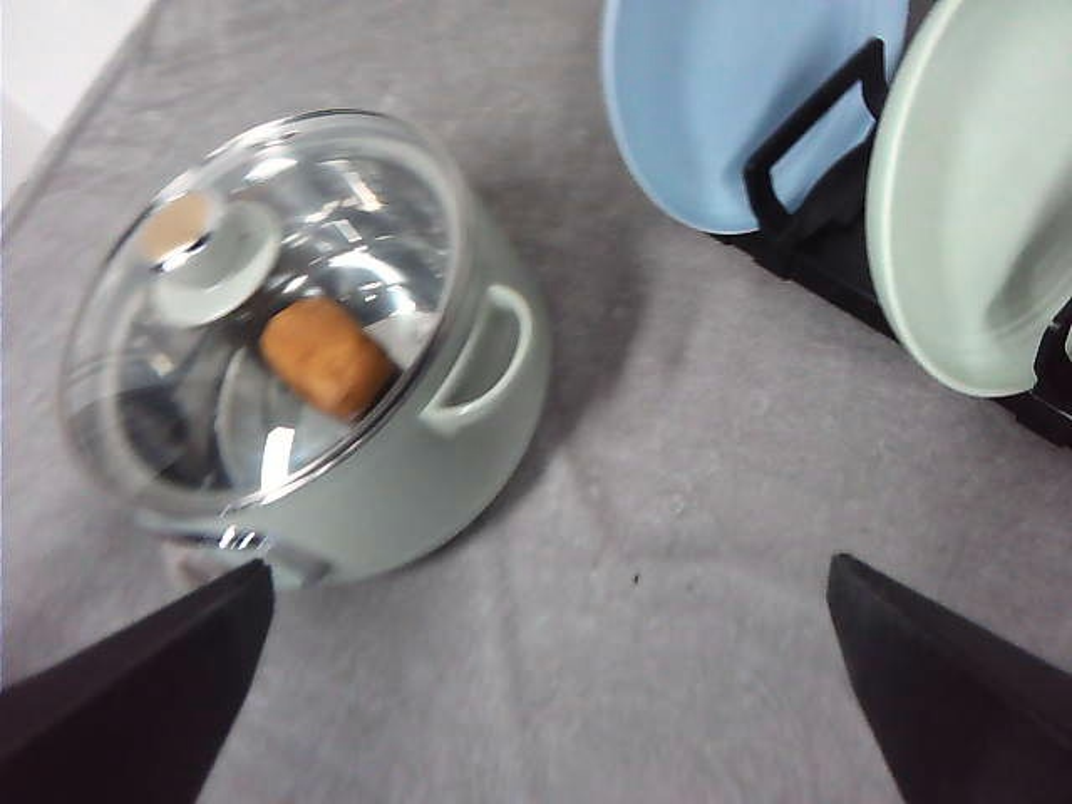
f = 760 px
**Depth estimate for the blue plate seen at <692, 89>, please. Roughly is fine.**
41 cm

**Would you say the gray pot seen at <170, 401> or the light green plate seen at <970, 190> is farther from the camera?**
the gray pot

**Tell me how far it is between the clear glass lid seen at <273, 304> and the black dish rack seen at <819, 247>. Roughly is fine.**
33 cm

